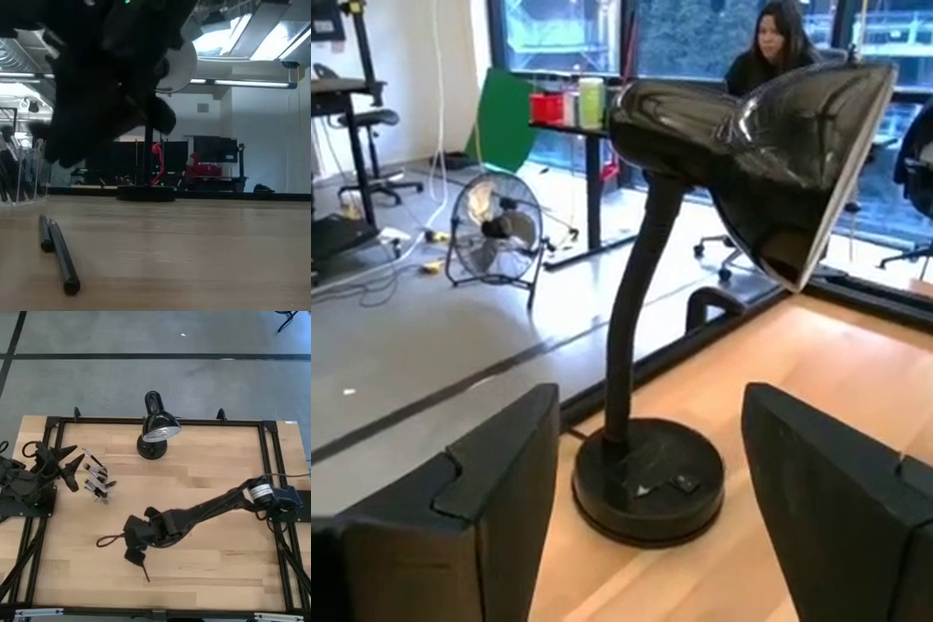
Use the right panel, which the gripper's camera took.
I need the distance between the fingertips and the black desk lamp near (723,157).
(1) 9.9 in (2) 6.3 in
1
